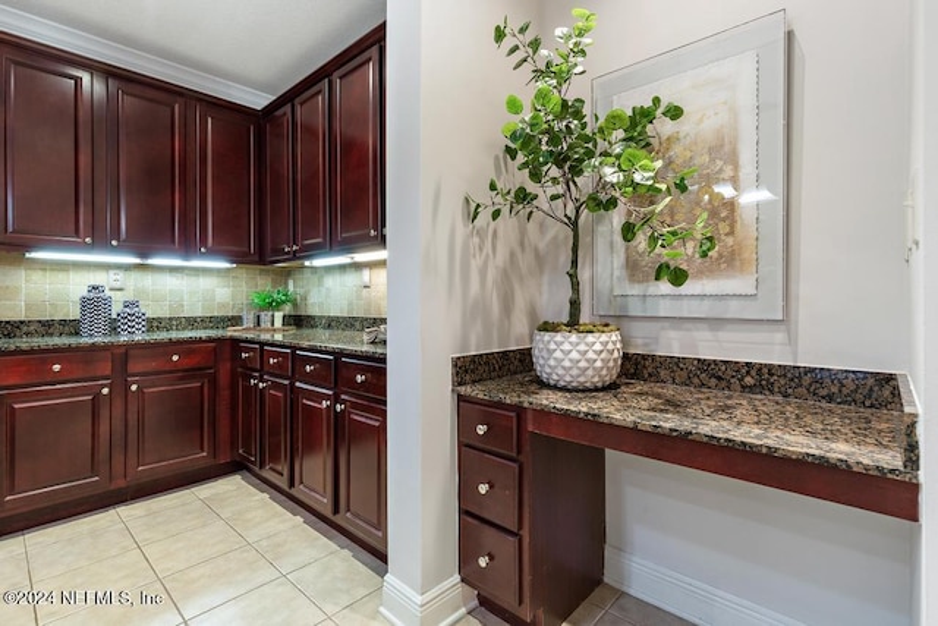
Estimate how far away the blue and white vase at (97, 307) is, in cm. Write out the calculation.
Edge pixels: (95, 284), (95, 337)
Actual span ~ 31.3 cm
Span in pixels = 337 - 284 = 53 px
Focal length ~ 460 px
Distance from the camera = focal length * actual span / span in pixels = 460 * 31.3 / 53 = 271.7 cm
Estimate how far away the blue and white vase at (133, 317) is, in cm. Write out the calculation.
Edge pixels: (131, 299), (131, 334)
Actual span ~ 21.8 cm
Span in pixels = 334 - 299 = 35 px
Distance from the camera = focal length * actual span / span in pixels = 460 * 21.8 / 35 = 286.5 cm
